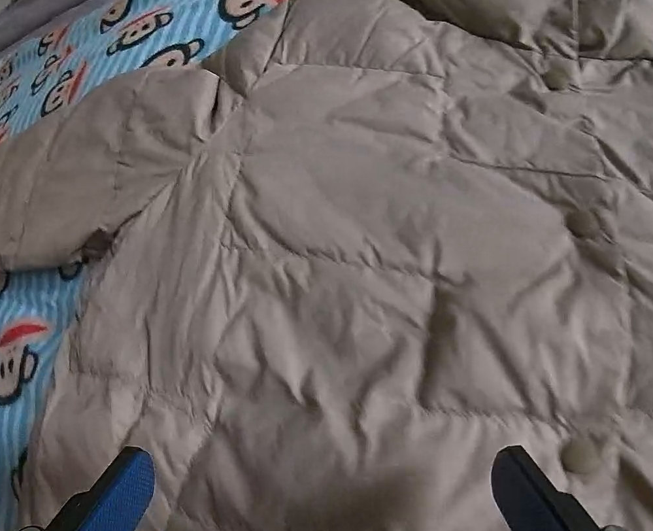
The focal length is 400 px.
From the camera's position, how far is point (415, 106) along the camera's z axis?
0.20 metres

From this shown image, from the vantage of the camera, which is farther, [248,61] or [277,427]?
[248,61]

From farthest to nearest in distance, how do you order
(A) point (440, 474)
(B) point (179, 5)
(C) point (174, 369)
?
(B) point (179, 5)
(C) point (174, 369)
(A) point (440, 474)

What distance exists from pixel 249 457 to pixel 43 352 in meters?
0.20

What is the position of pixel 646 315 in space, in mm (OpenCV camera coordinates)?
(144, 15, 138)

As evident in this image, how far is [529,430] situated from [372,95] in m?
0.19

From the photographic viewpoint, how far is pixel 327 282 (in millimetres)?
180

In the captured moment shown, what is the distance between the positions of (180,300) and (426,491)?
0.15 m

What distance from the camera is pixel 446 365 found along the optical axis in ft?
0.50

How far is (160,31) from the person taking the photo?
0.34 meters

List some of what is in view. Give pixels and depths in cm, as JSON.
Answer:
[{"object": "light-blue monkey-print blanket", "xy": [4, 361], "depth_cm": 25.2}]

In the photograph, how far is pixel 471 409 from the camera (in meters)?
0.14

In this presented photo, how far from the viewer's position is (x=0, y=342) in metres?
0.26

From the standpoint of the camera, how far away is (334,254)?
0.18 meters

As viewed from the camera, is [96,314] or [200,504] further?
[96,314]

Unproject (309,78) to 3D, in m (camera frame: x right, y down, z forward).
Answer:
(-0.010, -0.114, 0.224)

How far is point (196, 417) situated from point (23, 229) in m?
0.23

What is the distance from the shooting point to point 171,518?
15.3cm
